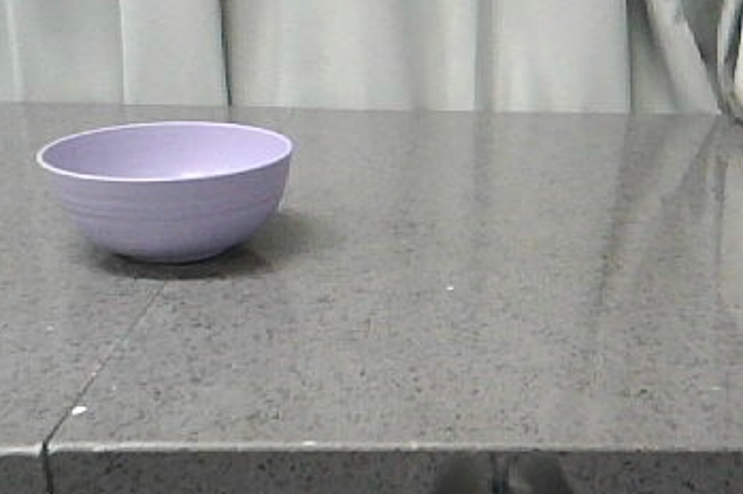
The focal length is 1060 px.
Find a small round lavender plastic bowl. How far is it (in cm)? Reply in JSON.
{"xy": [179, 188], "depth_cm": 53.2}
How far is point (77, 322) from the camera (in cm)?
50.6
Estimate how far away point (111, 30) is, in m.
0.975
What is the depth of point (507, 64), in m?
1.009
